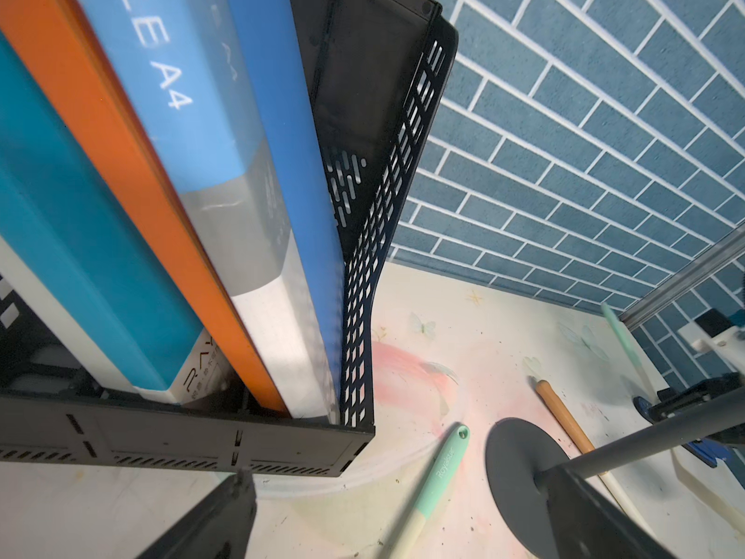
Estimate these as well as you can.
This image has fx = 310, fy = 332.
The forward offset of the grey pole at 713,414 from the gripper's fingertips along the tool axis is 99 millimetres.
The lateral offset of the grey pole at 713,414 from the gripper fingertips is 220 millimetres to the right.
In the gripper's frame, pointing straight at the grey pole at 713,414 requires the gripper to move down.
